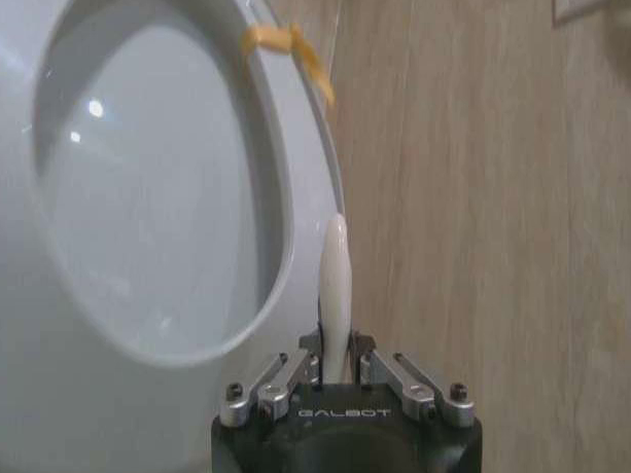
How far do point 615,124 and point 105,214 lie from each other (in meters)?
0.647

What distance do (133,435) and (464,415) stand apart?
0.192 meters

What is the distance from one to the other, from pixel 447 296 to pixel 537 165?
0.712 feet

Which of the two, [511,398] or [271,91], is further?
[511,398]

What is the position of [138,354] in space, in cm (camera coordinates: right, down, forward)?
(-10.9, 5.4, 20.5)

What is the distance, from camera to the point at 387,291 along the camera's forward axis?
666 millimetres

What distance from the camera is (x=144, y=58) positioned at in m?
0.321

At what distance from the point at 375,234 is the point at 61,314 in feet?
1.980

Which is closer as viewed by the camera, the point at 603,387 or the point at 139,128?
the point at 139,128

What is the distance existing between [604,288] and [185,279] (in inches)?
20.75

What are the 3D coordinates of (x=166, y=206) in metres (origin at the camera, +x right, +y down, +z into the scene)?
(-0.137, -0.021, 0.309)

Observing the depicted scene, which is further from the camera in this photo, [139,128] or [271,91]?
[271,91]

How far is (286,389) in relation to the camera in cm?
13.8

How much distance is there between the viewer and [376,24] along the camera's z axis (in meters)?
0.883

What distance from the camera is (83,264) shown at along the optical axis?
244mm

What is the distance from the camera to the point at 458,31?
701mm

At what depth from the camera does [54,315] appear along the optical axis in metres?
0.176

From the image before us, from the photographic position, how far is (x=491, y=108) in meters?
0.609

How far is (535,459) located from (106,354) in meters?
0.523

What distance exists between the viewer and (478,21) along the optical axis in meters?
0.675

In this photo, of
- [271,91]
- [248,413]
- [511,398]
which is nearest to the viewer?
[248,413]

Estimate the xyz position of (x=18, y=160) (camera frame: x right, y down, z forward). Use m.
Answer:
(-0.151, -0.029, 0.172)

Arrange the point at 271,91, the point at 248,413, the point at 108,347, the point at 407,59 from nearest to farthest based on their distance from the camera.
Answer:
the point at 248,413 < the point at 108,347 < the point at 271,91 < the point at 407,59
